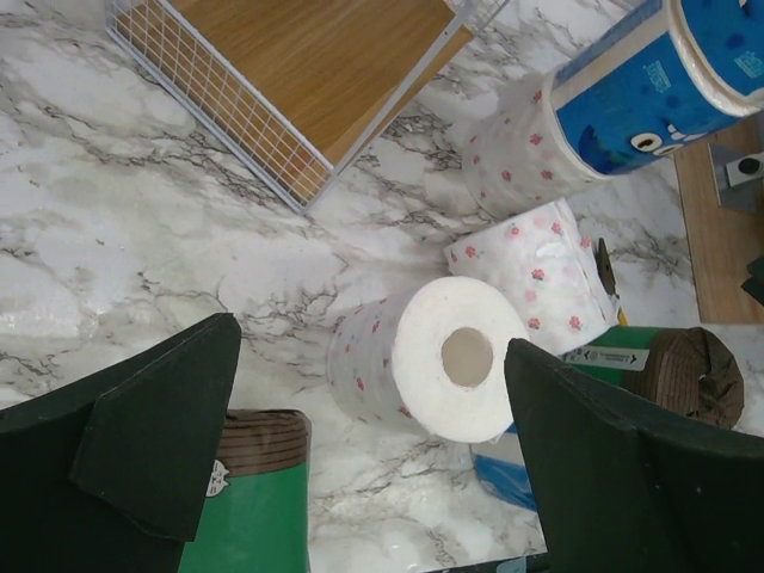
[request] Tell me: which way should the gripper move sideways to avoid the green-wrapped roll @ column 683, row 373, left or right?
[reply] left
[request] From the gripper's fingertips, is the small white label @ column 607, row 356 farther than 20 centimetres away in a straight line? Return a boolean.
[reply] true
